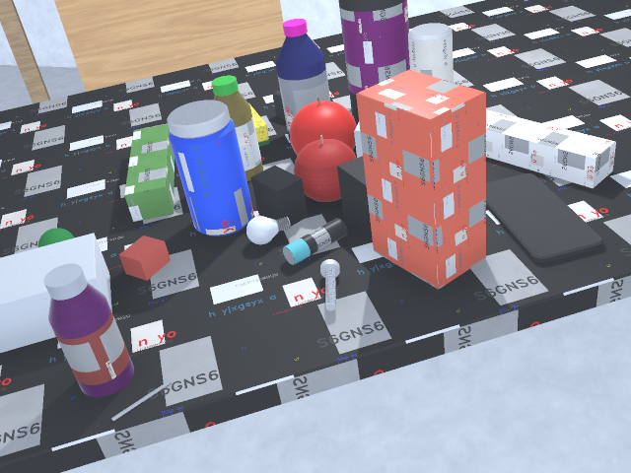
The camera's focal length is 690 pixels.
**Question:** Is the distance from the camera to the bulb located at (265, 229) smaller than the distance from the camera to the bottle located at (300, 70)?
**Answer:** Yes

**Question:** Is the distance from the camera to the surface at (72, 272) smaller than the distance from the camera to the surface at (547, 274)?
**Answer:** Yes

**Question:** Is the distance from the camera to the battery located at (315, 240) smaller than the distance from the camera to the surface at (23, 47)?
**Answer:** Yes

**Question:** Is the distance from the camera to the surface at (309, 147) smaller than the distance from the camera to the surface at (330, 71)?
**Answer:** Yes

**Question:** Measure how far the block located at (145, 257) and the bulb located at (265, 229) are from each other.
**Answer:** 12.7 cm

